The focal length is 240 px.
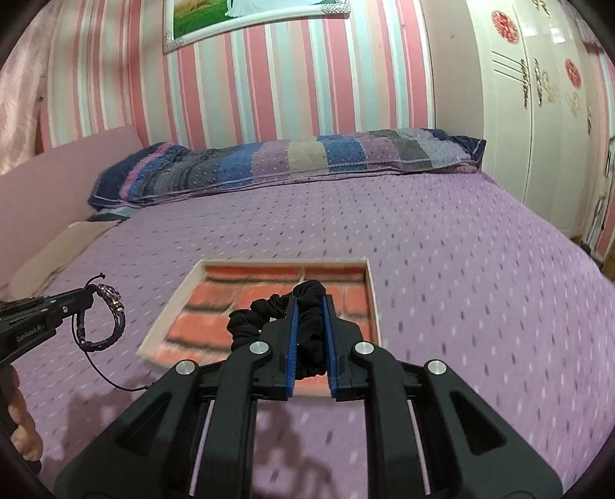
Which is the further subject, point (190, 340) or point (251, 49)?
point (251, 49)

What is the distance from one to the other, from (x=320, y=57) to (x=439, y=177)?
1.085 metres

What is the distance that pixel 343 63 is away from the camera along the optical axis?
1.203 metres

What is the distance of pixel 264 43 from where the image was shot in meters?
1.140

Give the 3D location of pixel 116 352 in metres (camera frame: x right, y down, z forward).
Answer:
(-0.332, 0.189, 0.282)

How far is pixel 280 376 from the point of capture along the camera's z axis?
62mm

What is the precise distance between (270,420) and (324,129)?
62.16 inches

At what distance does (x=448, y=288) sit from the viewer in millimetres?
354

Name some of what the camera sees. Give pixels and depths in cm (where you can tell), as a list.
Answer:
- bracelet (105,326)
- black scrunchie (253,322): 11.8 cm

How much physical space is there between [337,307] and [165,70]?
1997 millimetres

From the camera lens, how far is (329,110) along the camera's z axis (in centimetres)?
138.1

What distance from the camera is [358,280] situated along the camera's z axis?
0.409m

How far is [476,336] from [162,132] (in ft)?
6.851

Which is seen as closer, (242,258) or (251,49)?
(242,258)

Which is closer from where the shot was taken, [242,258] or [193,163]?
[242,258]

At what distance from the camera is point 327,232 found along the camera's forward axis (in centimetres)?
56.8

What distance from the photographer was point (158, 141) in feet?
4.898

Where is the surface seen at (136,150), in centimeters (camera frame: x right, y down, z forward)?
(-134.4, -74.3, 141.7)
